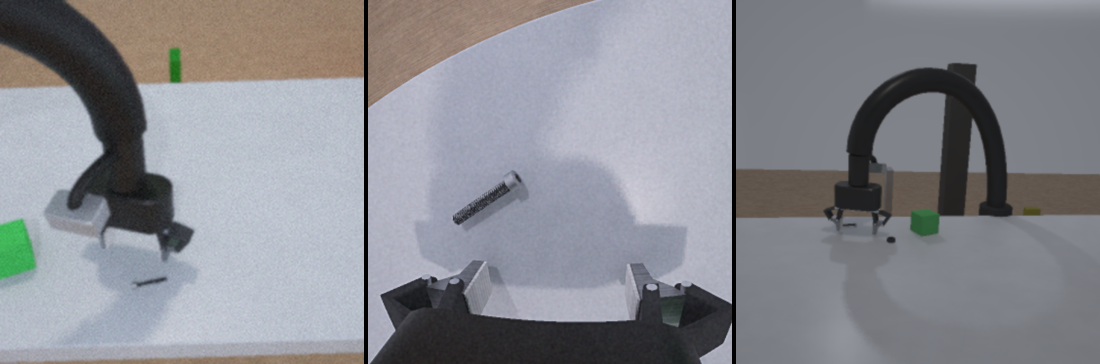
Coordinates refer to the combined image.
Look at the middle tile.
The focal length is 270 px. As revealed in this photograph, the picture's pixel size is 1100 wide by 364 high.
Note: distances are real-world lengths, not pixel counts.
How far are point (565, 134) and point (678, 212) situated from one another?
0.067 m

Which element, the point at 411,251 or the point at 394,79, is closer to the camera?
the point at 411,251

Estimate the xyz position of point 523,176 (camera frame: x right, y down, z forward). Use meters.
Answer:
(-0.012, -0.003, 0.125)

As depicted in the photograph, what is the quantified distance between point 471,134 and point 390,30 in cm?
116.4

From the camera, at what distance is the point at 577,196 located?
0.124 meters

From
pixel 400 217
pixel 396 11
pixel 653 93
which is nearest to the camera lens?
pixel 653 93

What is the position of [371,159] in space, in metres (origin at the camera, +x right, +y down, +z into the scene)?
(-0.109, -0.012, 0.137)

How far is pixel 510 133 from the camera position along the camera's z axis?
0.122 m

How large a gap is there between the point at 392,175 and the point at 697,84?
0.169 meters

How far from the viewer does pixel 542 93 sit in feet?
0.381

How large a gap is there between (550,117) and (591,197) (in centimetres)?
4.1

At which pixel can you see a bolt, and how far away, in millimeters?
(489,197), 123 millimeters

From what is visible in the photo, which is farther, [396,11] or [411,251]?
[396,11]

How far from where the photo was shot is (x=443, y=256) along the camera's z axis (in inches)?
5.59

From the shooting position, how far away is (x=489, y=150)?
0.410 feet

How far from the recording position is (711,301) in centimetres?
8.1

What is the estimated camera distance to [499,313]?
0.477 ft

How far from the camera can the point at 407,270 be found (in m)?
0.149
